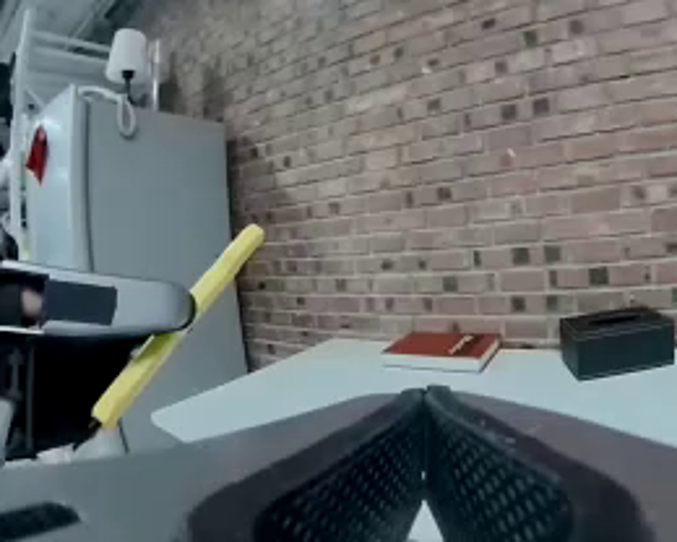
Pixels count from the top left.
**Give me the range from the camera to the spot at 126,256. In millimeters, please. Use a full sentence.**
The z-distance from the camera to the spot at 126,256 is 1094 millimeters.

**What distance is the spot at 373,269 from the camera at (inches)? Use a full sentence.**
The camera is separated from the spot at 373,269 by 43.8 inches.

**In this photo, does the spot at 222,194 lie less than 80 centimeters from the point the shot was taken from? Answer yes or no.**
No

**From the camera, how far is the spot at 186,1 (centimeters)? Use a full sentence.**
Seen from the camera, the spot at 186,1 lies at a depth of 155.9 centimeters.

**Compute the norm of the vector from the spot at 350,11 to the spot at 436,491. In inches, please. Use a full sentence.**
The estimated distance from the spot at 436,491 to the spot at 350,11 is 48.7 inches.

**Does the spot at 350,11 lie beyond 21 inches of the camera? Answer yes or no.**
Yes

